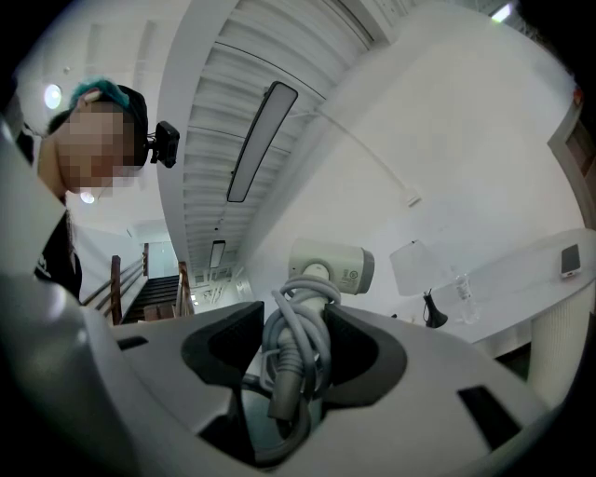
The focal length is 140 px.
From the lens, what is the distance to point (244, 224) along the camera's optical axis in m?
2.825

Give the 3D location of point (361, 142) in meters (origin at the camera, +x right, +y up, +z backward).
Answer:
(0.513, 0.768, -0.971)

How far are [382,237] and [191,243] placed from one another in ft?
10.652

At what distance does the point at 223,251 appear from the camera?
2767mm

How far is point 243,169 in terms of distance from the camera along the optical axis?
1.207 m

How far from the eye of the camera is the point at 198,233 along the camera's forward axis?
2389mm

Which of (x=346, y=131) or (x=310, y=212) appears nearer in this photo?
(x=346, y=131)

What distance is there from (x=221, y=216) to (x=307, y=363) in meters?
2.646

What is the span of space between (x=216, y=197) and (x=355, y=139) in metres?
1.915

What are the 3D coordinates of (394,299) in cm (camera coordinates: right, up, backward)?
(69.2, -45.7, -86.0)

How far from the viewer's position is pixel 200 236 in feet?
8.159

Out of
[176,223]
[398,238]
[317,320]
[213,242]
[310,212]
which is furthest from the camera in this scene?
[213,242]

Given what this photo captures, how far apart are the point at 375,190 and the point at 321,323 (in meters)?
1.094

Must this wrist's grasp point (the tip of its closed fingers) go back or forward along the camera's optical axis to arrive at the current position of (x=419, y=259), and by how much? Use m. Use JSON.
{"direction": "forward", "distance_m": 0.325}

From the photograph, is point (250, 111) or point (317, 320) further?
point (250, 111)

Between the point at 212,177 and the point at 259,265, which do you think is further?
the point at 259,265

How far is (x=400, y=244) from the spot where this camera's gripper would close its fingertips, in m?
1.007

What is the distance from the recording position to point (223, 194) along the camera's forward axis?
1900mm

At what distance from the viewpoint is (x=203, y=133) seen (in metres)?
1.055

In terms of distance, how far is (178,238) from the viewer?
7.052 feet

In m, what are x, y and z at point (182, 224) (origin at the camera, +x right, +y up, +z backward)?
(-1.890, 0.202, -1.932)

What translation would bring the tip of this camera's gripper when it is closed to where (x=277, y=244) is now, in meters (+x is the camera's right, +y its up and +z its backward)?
(-0.298, -0.067, -1.957)

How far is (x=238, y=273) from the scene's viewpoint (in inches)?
152.53

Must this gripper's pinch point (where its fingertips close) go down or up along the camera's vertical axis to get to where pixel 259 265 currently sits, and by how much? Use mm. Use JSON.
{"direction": "down", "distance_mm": 504}

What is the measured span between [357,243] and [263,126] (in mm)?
1191

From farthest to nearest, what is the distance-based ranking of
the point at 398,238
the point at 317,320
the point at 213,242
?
the point at 213,242 > the point at 398,238 > the point at 317,320

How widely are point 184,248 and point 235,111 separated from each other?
8.840ft
